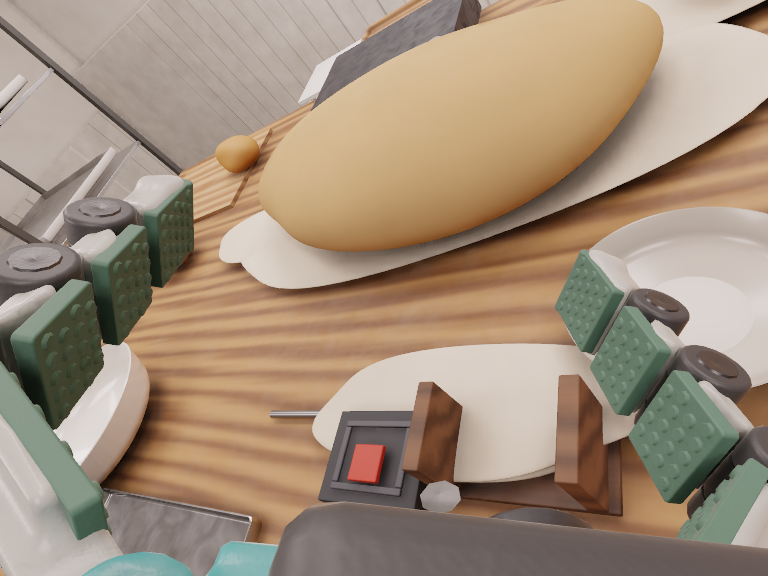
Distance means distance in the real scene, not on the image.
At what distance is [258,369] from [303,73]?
127.69 inches

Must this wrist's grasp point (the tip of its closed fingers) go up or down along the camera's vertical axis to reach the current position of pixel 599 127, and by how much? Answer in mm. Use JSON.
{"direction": "up", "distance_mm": 193}

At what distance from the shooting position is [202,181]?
1.79m

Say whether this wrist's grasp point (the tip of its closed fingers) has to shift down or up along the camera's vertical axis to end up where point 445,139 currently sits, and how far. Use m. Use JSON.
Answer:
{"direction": "up", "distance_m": 0.193}

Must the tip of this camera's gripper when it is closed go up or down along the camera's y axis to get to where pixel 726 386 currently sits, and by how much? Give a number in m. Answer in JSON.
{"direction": "down", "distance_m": 0.033}

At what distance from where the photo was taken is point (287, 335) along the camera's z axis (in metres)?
0.95

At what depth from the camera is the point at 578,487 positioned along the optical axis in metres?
0.41

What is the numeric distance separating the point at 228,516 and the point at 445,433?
1.384 feet

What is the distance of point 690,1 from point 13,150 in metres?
4.53

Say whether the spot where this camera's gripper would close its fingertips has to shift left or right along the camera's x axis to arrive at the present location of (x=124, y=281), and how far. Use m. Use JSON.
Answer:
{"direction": "left", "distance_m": 0.058}

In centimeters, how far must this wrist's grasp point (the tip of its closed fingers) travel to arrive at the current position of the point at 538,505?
45.3

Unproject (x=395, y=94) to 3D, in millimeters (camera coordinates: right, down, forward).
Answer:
(18, -301, 754)

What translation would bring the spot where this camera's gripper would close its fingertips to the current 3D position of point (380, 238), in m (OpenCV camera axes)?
(-0.007, -0.066, 0.618)

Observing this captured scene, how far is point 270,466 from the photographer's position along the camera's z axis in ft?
2.54

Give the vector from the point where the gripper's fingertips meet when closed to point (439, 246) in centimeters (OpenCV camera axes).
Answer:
(9.0, -5.6, 64.5)

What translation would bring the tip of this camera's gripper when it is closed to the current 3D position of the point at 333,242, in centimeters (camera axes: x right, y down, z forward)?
(-8.6, -6.4, 66.6)

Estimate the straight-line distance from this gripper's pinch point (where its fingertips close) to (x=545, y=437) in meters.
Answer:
0.44

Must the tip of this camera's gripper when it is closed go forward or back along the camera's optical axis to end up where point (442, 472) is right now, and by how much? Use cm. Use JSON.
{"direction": "forward", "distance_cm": 38.4}

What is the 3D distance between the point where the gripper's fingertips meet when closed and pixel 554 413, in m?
0.44

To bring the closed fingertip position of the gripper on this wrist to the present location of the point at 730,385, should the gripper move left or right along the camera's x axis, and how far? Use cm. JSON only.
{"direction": "right", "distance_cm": 7.1}
